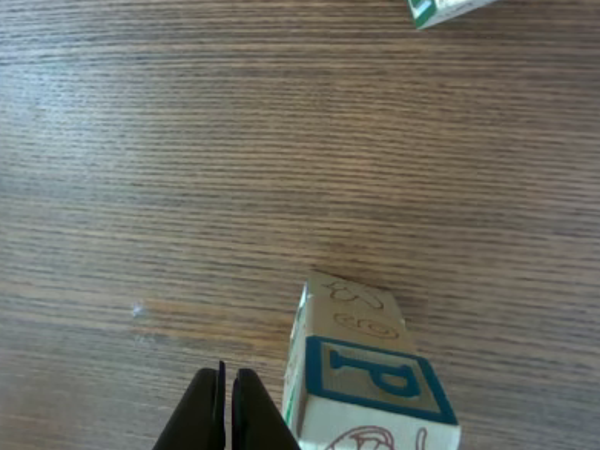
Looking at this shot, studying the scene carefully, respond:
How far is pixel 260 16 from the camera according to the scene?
16.9 cm

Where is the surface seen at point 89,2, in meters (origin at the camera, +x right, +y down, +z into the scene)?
(-0.076, -0.081, 0.169)

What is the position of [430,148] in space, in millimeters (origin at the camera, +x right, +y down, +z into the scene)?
(43, -26, 176)

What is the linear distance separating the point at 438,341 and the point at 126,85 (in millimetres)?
146

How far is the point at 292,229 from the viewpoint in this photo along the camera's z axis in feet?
0.598

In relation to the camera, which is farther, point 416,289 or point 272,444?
point 416,289

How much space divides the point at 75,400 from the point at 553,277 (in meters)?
0.187

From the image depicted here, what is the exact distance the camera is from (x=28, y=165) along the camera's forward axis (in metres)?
0.181

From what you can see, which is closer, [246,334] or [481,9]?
[481,9]

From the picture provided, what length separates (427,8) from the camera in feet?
0.485

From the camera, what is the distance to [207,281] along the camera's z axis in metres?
0.187

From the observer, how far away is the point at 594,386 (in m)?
0.189

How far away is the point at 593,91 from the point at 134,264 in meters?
0.168

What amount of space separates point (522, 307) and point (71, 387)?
17.6 centimetres

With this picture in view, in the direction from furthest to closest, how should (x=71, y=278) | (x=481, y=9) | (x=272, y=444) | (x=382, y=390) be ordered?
(x=71, y=278) > (x=481, y=9) > (x=382, y=390) > (x=272, y=444)

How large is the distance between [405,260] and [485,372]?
0.163ft

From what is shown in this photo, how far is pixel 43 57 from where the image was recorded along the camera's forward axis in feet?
0.570

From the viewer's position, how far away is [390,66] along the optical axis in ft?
0.561

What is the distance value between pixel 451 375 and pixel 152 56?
158mm

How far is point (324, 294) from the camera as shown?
0.161 m

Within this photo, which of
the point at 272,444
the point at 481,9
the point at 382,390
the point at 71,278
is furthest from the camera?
the point at 71,278

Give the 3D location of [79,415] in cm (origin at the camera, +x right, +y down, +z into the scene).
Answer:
(-9.3, 8.0, 20.0)

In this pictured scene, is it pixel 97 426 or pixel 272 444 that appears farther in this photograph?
pixel 97 426
